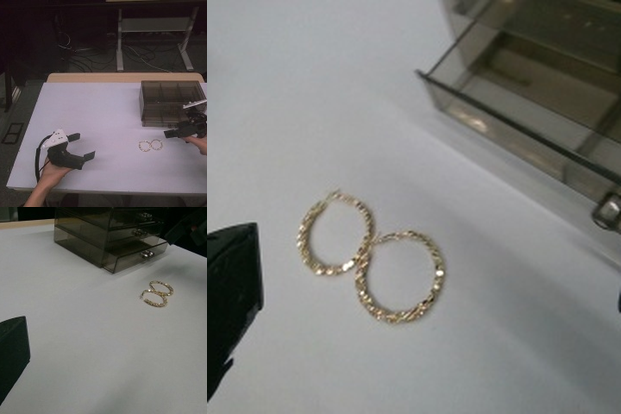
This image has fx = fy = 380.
Input: Say the depth of the surface at (x=613, y=120). A rough figure will do.
Output: 16 cm.
Input: i need the depth for the surface at (x=590, y=159)
A rough figure will do.
Output: 16 cm.
Input: Of the surface at (x=233, y=268) and the white bench located at (x=209, y=130), which has the smaller depth?
Output: The surface at (x=233, y=268).
Input: Estimate depth: the surface at (x=356, y=332). A rough figure will do.
Output: 17 cm.
Input: For this image, determine the depth of the surface at (x=407, y=227). A rough figure will do.
Output: 18 cm.
Input: Please compute the straight-line distance between the surface at (x=416, y=259) and the surface at (x=233, y=268). A rough figure will do.
Output: 11 cm.
